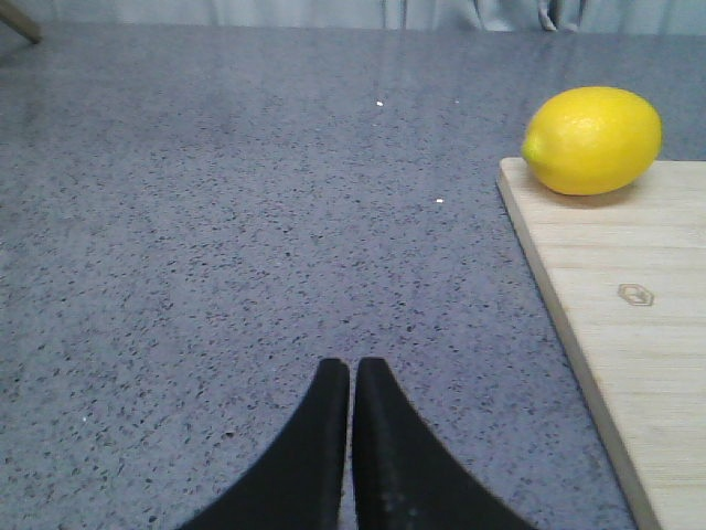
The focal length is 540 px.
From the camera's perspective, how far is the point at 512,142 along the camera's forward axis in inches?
17.41

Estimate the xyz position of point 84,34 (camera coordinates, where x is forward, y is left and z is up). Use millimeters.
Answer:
(609, 298, 230)

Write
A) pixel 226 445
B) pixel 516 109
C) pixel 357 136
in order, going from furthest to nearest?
pixel 516 109 > pixel 357 136 > pixel 226 445

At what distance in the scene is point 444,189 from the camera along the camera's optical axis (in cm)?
38.6

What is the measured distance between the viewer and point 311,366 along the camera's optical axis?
0.262 metres

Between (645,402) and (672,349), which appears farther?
(672,349)

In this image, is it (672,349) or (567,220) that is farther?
(567,220)

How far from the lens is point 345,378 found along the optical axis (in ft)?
0.343

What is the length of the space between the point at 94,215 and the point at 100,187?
35mm

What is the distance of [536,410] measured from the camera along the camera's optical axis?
0.806 feet

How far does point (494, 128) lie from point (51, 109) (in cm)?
37.7

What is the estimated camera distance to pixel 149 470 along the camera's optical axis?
22.0cm

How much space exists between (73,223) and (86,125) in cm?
13.9

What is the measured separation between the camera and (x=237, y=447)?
0.228m

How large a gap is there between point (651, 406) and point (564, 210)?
0.140 m

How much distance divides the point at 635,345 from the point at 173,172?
1.023 ft

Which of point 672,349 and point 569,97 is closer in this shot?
point 672,349

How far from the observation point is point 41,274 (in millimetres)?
308

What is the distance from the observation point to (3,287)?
29.9 centimetres

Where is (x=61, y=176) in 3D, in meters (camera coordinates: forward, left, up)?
(0.387, 0.206, 0.047)

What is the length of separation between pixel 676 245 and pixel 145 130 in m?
0.386

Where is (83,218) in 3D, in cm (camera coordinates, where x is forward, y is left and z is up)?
(35.0, 17.2, 1.6)

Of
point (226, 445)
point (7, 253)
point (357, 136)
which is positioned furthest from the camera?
point (357, 136)
